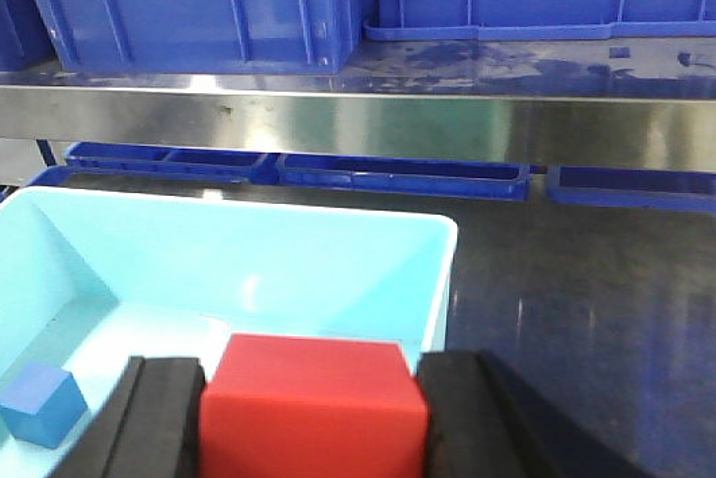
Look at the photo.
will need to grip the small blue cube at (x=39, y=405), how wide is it 5.1 centimeters.
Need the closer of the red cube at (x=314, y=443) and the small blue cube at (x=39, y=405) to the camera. The red cube.
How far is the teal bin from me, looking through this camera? 42.8 centimeters.
